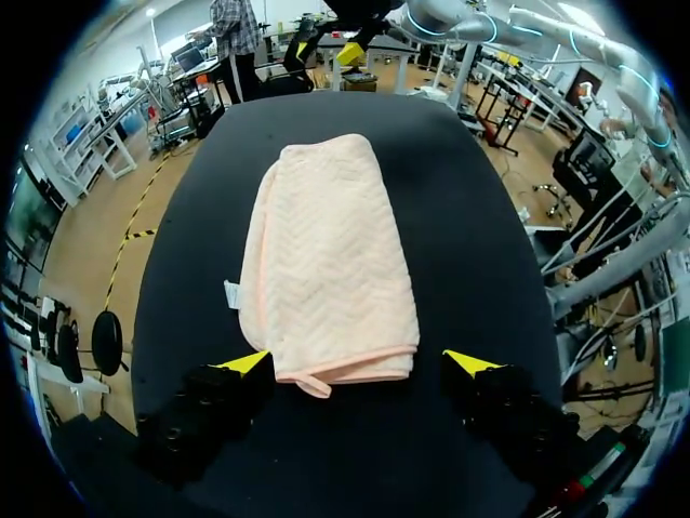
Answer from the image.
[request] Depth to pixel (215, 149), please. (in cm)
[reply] Pixel (215, 149) lies at roughly 40.4 centimeters from the camera.
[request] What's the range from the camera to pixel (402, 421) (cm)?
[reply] Along the camera's viewing axis, pixel (402, 421) is 20.0 centimeters out.
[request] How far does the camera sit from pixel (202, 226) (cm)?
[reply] Measured from the camera, pixel (202, 226) is 30.9 centimeters away.
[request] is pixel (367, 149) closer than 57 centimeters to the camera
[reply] yep
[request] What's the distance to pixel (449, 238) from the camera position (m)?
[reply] In this image, the depth of pixel (449, 238) is roughly 0.308 meters.
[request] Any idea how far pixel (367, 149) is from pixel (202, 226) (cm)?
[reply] Going straight from pixel (367, 149) to pixel (202, 226) covers 28.5 centimeters.
